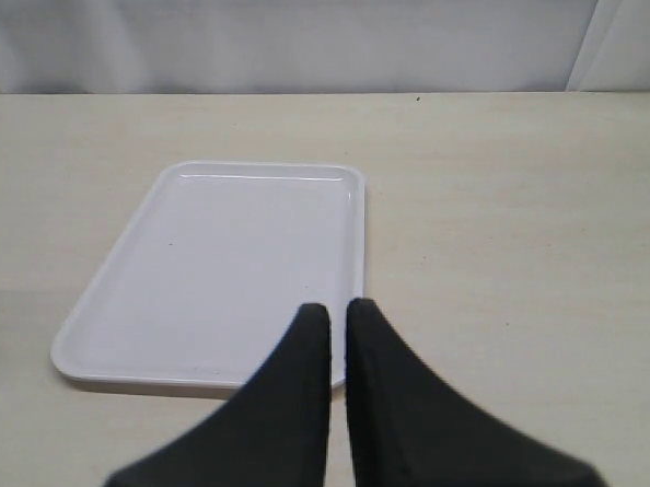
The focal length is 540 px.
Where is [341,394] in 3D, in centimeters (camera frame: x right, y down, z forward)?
(1.1, 9.6, 35.0)

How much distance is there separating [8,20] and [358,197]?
0.529 metres

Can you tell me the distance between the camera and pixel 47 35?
688 mm

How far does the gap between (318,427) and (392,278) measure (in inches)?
14.13

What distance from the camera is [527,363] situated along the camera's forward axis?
361 millimetres

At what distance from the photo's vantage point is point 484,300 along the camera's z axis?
0.408 metres

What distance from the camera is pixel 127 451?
31.2 cm

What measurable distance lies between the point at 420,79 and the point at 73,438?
0.586 metres

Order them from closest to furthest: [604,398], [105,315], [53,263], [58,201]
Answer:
[604,398] < [105,315] < [53,263] < [58,201]

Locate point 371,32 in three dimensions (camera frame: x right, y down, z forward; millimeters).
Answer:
(59, -269, 677)

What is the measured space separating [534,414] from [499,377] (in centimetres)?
3.0

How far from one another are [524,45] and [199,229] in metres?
0.485

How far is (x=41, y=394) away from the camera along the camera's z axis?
341 millimetres

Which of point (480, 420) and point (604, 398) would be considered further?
point (604, 398)

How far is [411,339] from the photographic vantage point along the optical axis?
0.377 meters

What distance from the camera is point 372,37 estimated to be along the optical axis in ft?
2.236

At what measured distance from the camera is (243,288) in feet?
1.360

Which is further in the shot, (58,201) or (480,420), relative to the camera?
(58,201)

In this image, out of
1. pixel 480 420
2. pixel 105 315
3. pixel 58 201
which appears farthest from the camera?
pixel 58 201

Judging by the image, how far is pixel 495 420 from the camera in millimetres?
71

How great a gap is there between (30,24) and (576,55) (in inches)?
27.64

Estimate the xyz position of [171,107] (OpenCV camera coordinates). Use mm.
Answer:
(-197, -174, 683)
